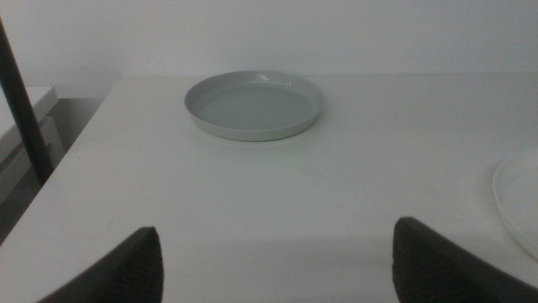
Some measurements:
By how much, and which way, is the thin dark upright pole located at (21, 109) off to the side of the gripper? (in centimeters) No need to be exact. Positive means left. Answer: +24
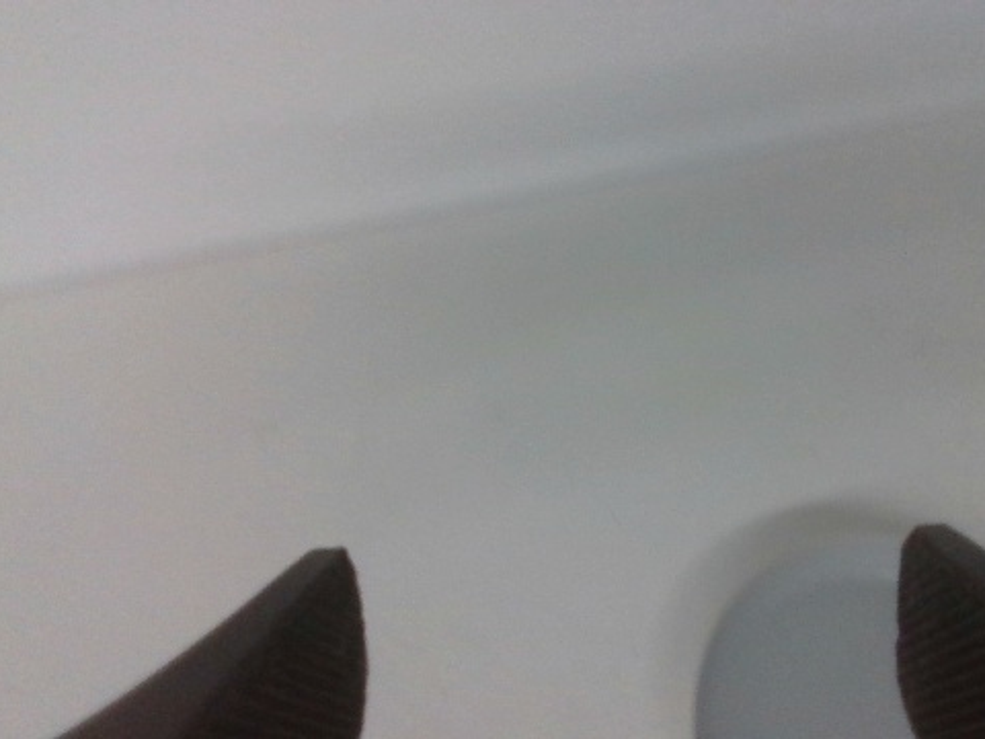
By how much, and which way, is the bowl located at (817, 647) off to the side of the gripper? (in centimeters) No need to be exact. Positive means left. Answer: -9
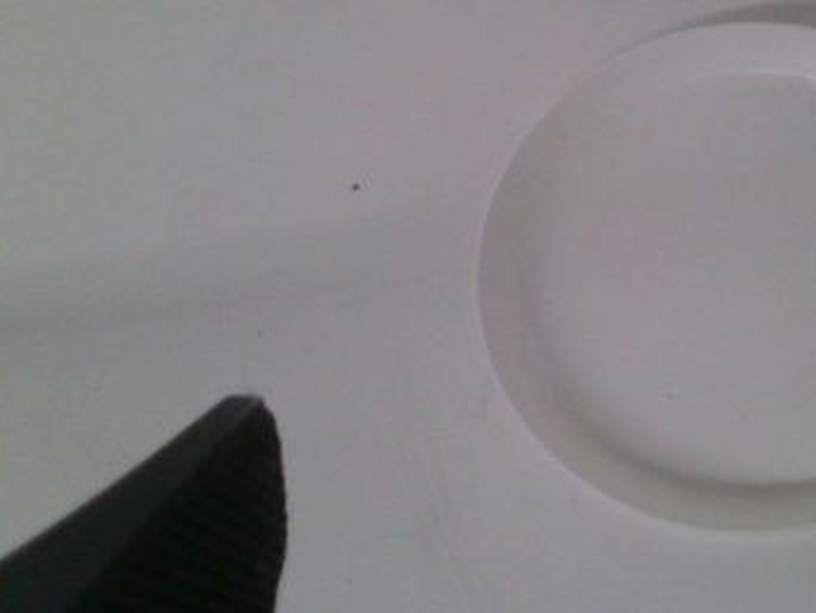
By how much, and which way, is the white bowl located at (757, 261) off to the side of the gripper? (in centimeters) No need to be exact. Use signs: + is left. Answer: -7
